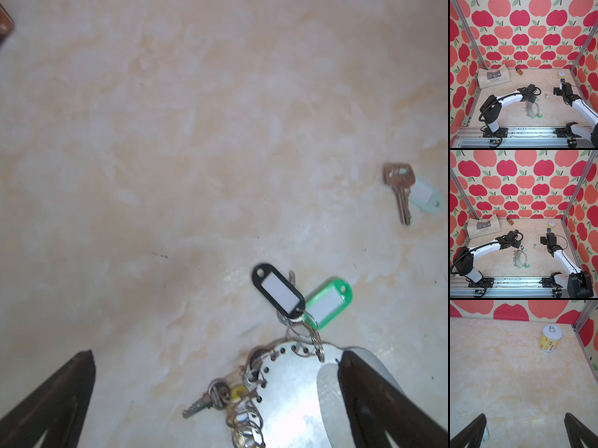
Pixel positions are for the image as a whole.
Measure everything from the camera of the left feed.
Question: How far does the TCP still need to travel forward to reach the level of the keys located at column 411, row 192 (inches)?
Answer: ~5.8 in

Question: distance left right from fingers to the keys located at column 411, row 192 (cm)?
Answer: right: 18.0 cm

